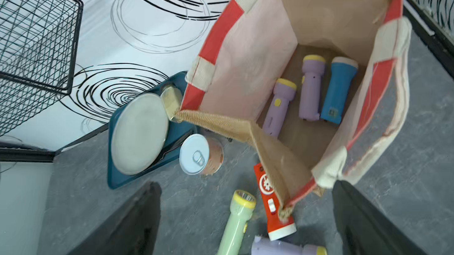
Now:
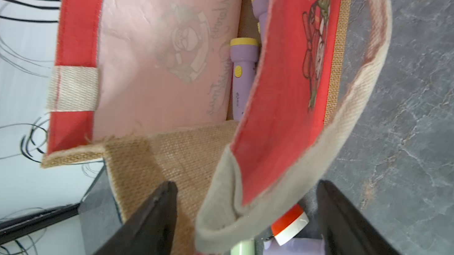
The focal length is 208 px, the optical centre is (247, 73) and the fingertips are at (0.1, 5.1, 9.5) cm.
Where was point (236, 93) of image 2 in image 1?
[270, 117]
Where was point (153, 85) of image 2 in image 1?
[230, 88]
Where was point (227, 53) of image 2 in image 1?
[272, 86]
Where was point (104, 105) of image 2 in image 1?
[209, 90]
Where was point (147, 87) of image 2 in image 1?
[227, 88]
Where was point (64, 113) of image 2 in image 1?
[193, 86]
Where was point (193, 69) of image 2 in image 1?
[250, 87]
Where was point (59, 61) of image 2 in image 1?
[200, 53]
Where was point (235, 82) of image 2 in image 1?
[271, 109]
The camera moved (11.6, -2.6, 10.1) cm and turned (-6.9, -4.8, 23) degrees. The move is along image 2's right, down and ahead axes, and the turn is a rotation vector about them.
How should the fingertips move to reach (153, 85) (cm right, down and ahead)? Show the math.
Same point in image 1: (230, 88)
Lens distortion: small
With the camera's turn undone = (230, 88) rotated by (6.9, 4.8, -23) degrees = (249, 66)
Parallax in x = 249 − 153 = 96 px
Pixels from centre = 249 − 247 = 2 px
Depth = (focal length × move right − pixels from centre × move ahead) / parallax = (208 × 11.6 − 2 × 10.1) / 96 = (2412.8 − 20.2) / 96 = 2392.6 / 96 = 24.9 cm
Right of the camera = (x − centre x) × depth / focal length = (153 − 247) × 24.9 / 208 = -11.3 cm
Down from the camera = (y − centre y) × depth / focal length = (85 − 73) × 24.9 / 208 = 1.4 cm
Offset = (right, down, depth) − fingertips = (-11.3, 1.4, 24.9) − (0.1, 5.1, 9.5) = (-11.4, -3.7, 15.4) cm
Between the fingers? no
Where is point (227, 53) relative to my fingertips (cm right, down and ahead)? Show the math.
Same point in image 1: (272, 86)
Lens distortion: small
With the camera's turn undone = (272, 86) rotated by (6.9, 4.8, -23) degrees = (288, 47)
Parallax in x = 288 − 227 = 61 px
Pixels from centre = 288 − 247 = 41 px
Depth = (focal length × move right − pixels from centre × move ahead) / parallax = (208 × 11.6 − 41 × 10.1) / 61 = (2412.8 − 414.1) / 61 = 1998.7 / 61 = 32.8 cm
Right of the camera ≈ -3.2 cm
Down from the camera ≈ -2.9 cm
Offset = (right, down, depth) − fingertips = (-3.2, -2.9, 32.8) − (0.1, 5.1, 9.5) = (-3.3, -8.0, 23.3) cm
Between the fingers? no
